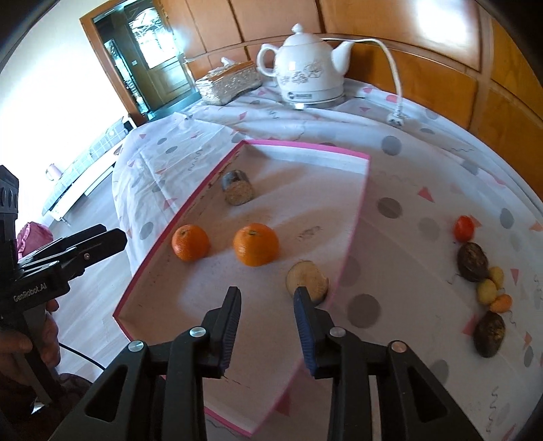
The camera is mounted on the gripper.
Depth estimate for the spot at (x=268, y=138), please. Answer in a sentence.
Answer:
The spot at (x=268, y=138) is at a depth of 0.334 metres.
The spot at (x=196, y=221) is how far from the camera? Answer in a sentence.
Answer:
Along the camera's viewing axis, the spot at (x=196, y=221) is 0.257 metres out.
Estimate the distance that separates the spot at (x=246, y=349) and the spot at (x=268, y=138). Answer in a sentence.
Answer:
In the real scene, the spot at (x=246, y=349) and the spot at (x=268, y=138) are separated by 0.318 metres, point to point.
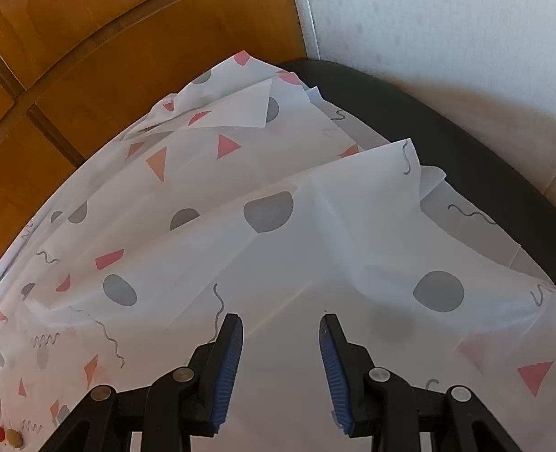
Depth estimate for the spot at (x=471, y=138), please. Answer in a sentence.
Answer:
The spot at (x=471, y=138) is at a depth of 0.232 metres.
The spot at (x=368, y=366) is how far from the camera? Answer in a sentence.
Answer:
Along the camera's viewing axis, the spot at (x=368, y=366) is 0.079 metres out.
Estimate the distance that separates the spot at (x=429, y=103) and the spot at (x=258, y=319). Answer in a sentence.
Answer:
In the real scene, the spot at (x=429, y=103) and the spot at (x=258, y=319) are separated by 0.305 metres, point to point.
